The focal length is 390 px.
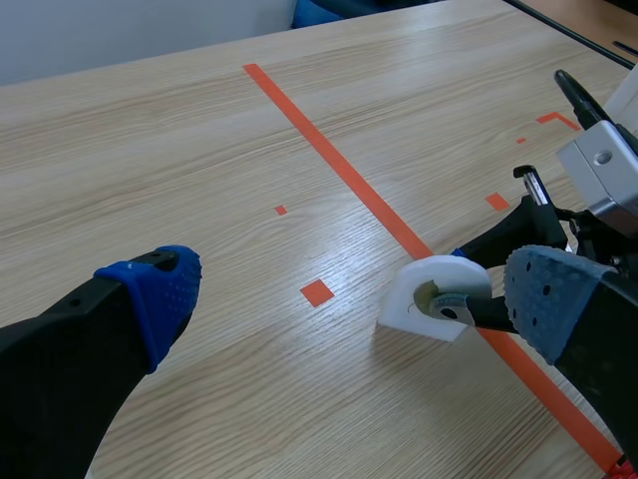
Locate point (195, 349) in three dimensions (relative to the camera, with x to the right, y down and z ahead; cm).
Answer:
(-8.5, 7.0, 26.4)

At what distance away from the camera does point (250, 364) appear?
263 millimetres

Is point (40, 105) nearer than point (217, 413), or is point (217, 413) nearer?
point (217, 413)

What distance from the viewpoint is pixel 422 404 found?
0.260m

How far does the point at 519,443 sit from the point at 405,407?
77 mm

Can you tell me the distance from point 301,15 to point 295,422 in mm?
1323

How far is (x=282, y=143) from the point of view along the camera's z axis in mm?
382

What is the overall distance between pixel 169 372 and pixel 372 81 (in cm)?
37.4

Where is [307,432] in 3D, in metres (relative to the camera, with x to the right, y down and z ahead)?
(-0.009, 0.116, 0.244)

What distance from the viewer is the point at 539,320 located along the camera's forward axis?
94 mm

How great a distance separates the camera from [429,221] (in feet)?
1.141

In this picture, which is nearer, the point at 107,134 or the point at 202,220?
the point at 202,220

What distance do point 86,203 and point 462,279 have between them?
0.296 m

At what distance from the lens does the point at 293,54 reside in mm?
468

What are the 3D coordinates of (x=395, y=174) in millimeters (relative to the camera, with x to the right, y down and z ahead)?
(70, -69, 375)

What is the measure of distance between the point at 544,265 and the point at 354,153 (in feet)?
1.016

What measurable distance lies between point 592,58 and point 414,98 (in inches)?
11.85

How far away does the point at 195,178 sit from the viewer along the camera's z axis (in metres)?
0.347

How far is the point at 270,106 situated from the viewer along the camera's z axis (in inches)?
16.20

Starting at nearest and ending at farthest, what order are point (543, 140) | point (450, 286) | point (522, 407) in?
point (450, 286) < point (522, 407) < point (543, 140)

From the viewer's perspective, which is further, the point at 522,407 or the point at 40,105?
the point at 40,105

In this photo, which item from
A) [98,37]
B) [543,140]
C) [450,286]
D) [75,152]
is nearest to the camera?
[450,286]

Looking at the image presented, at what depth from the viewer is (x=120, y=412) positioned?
236mm
